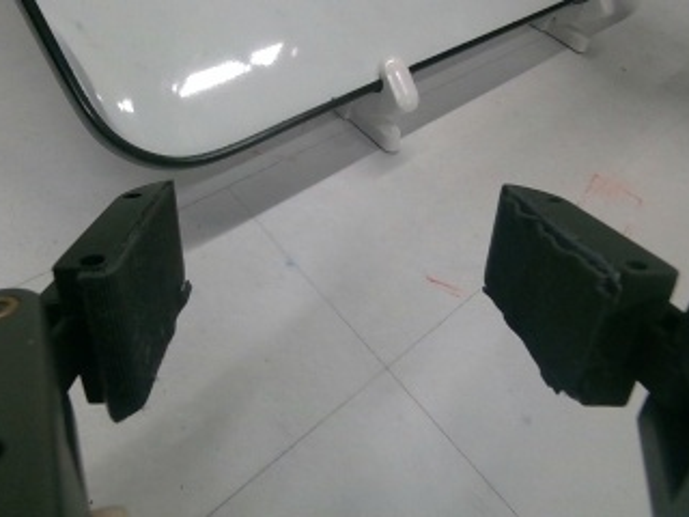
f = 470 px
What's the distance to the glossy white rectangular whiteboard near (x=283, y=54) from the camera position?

6.4 inches

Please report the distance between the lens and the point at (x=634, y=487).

5.9 inches

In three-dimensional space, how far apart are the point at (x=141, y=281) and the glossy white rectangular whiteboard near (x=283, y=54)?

4.4 inches

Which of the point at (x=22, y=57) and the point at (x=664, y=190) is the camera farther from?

the point at (x=664, y=190)

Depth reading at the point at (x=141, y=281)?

3.2 inches

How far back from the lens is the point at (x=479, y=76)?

10.4 inches

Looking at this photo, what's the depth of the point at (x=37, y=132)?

7.0 inches

